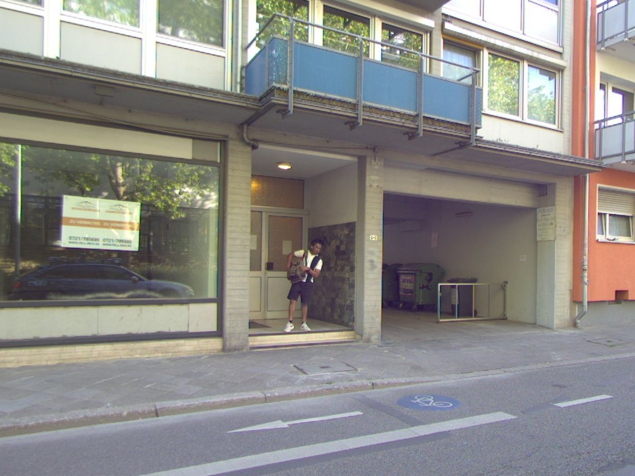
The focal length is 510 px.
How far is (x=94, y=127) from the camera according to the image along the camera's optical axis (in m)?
7.63

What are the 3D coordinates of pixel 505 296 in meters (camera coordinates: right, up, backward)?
(5.04, -1.50, -13.12)

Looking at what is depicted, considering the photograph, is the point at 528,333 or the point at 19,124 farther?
the point at 528,333

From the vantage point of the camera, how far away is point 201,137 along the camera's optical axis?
8364 millimetres

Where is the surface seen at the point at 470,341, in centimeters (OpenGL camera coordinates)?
(294, -189, -939)

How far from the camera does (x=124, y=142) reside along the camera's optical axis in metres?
7.82

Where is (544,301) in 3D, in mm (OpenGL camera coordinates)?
(5481, -1460, -11784)

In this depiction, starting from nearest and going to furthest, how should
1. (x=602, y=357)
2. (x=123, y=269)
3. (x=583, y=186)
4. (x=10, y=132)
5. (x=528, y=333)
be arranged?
(x=10, y=132) < (x=602, y=357) < (x=528, y=333) < (x=583, y=186) < (x=123, y=269)

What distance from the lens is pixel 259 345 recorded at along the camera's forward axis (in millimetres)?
8513

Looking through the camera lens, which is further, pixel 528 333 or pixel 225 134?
pixel 528 333

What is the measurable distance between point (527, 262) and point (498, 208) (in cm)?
173

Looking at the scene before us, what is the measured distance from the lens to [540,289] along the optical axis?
1188 cm

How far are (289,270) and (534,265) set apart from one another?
659 cm

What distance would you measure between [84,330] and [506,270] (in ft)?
33.1

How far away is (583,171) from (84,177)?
12157 millimetres

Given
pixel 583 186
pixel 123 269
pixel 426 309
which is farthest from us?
pixel 123 269

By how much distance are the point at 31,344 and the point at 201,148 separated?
3.61 m

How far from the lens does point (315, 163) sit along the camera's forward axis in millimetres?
10413

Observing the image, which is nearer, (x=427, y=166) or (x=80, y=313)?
(x=80, y=313)

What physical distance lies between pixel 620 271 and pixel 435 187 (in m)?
5.84

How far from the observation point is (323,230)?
11.2 meters

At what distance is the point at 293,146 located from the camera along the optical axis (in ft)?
30.0

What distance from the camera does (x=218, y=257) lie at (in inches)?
331
